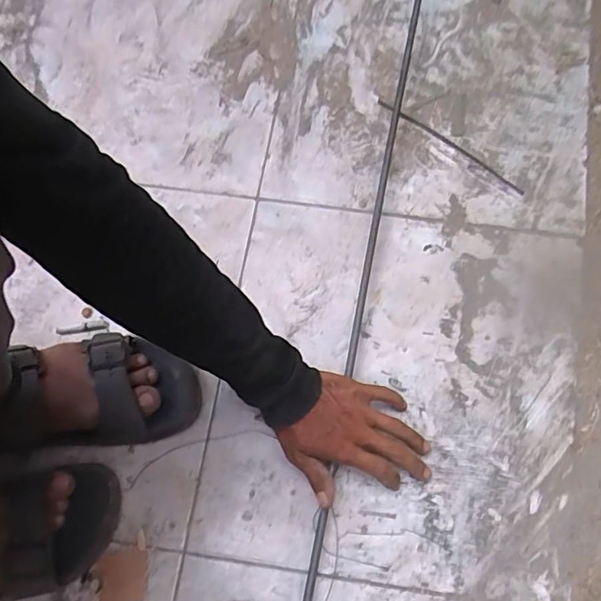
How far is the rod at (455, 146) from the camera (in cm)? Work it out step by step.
Endpoints: (378, 98), (524, 194)
Real size ≈ 21.0 cm
Size in pixels = √((524 − 378)² + (194 − 98)²) = 175 px
Focal length ≈ 510 px
Distance from the camera = focal length × real size ÷ size in pixels = 510 × 21.0 ÷ 175 = 61.2 cm
